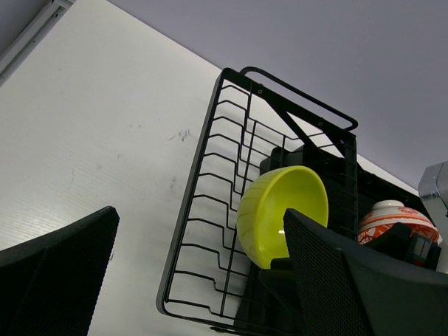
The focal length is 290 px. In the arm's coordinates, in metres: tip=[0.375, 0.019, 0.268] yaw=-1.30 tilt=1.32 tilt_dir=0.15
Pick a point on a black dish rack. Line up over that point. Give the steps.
Black dish rack: pixel (210, 287)
Going straight down, the gripper lands at: (118, 265)
Gap right in the picture ≈ 0.130 m
Gap up in the picture ≈ -0.023 m
Picture right, in the arm's axes = (cos(yaw), sin(yaw)) = (cos(-1.30), sin(-1.30)) = (0.267, -0.964)
Picture up, in the arm's axes = (-sin(yaw), cos(yaw)) = (0.964, 0.267)
Move = gap right × picture right + gap up × picture up = 0.130 × (0.267, -0.964) + (-0.023) × (0.964, 0.267) = (0.013, -0.131) m
Target = tip + move = (0.375, 0.019) + (0.013, -0.131) = (0.388, -0.112) m
Length of the move = √(0.013² + (-0.131)²) = 0.132 m
Lined up to begin with (within 0.02 m)? 0.132 ≥ 0.02, so no
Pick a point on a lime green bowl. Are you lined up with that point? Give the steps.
Lime green bowl: pixel (294, 187)
Going straight down, the gripper lands at: (118, 265)
Gap right in the picture ≈ 0.145 m
Gap up in the picture ≈ 0.071 m
Picture right, in the arm's axes = (cos(yaw), sin(yaw)) = (cos(-1.30), sin(-1.30)) = (0.267, -0.964)
Picture up, in the arm's axes = (-sin(yaw), cos(yaw)) = (0.964, 0.267)
Move = gap right × picture right + gap up × picture up = 0.145 × (0.267, -0.964) + 0.071 × (0.964, 0.267) = (0.107, -0.121) m
Target = tip + move = (0.375, 0.019) + (0.107, -0.121) = (0.482, -0.102) m
Length of the move = √(0.107² + (-0.121)²) = 0.162 m
Lined up (within 0.02 m)? 0.162 ≥ 0.02, so no
